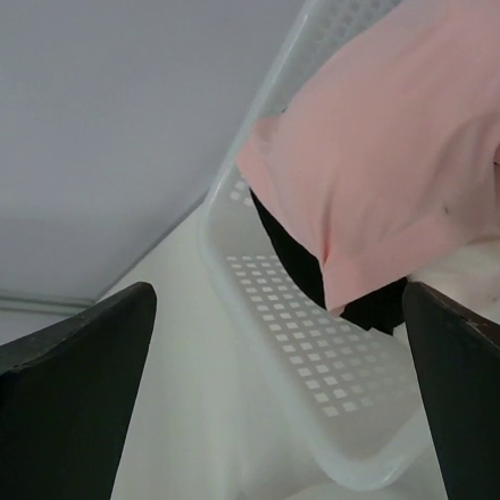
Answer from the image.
[request] Would the fingertips overshoot the level of the white basket at (343, 383) were the gripper moved 2 inches forward along its axis?
[reply] yes
[request] So in this frame, is the white basket at (343, 383) off to the left or the right of the gripper?
[reply] right
